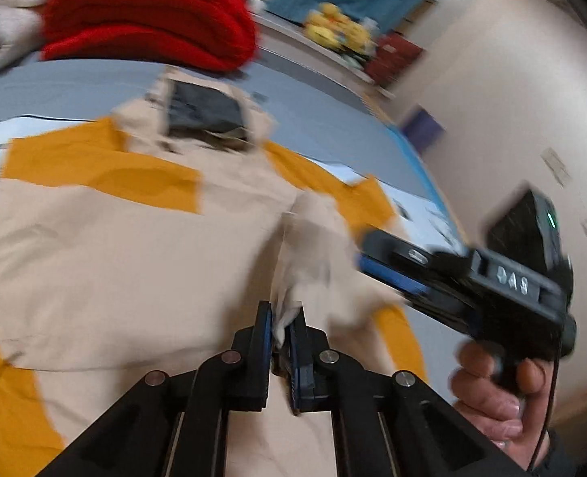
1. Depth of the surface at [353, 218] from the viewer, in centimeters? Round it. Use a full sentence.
The distance between the lens and the surface at [353, 218] is 46 centimeters.
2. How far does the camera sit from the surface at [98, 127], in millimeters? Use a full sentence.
From the lens, the surface at [98, 127] is about 242 millimeters away.
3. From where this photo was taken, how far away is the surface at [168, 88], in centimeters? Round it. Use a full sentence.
The surface at [168, 88] lies at roughly 35 centimeters from the camera.
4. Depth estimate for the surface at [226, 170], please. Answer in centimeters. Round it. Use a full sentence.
From the lens, the surface at [226, 170] is about 33 centimeters away.
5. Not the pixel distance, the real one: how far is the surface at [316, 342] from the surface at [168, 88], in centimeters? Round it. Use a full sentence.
The real-world distance between the surface at [316, 342] and the surface at [168, 88] is approximately 47 centimeters.
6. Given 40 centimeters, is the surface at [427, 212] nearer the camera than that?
No
